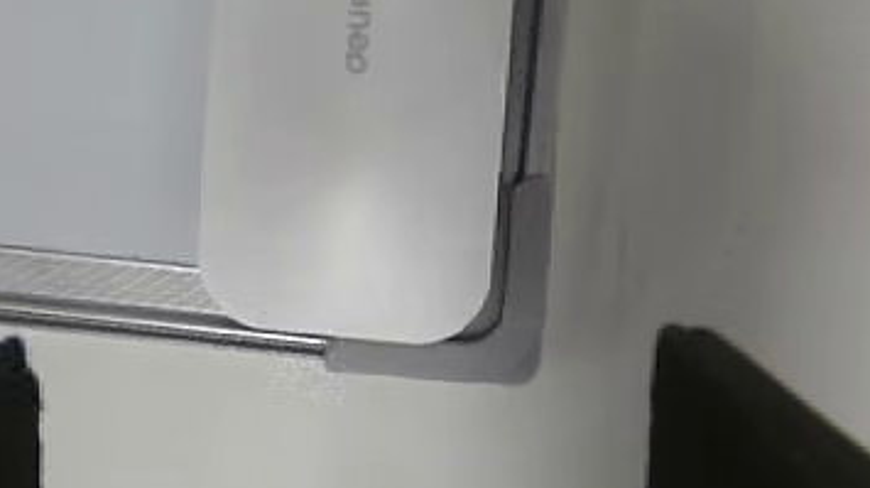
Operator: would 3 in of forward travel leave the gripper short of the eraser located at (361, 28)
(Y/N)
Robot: Y.
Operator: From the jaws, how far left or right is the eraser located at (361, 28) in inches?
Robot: 0.3 in to the right.
